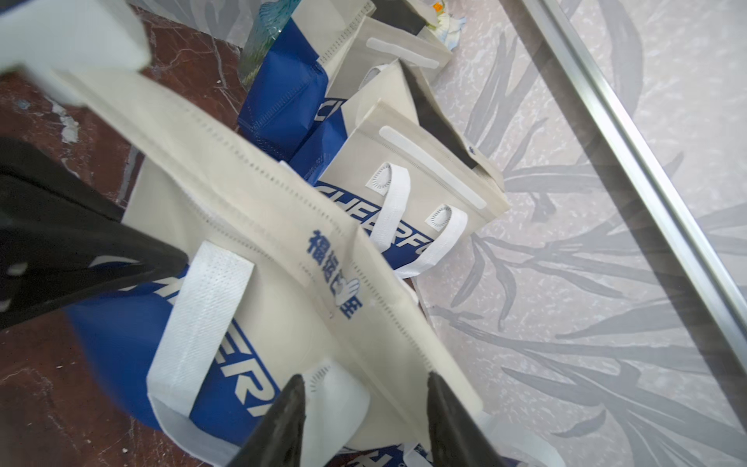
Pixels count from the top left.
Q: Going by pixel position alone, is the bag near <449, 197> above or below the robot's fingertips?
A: above
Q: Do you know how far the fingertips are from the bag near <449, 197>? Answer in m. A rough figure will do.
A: 0.22
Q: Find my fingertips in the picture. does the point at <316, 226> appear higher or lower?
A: higher
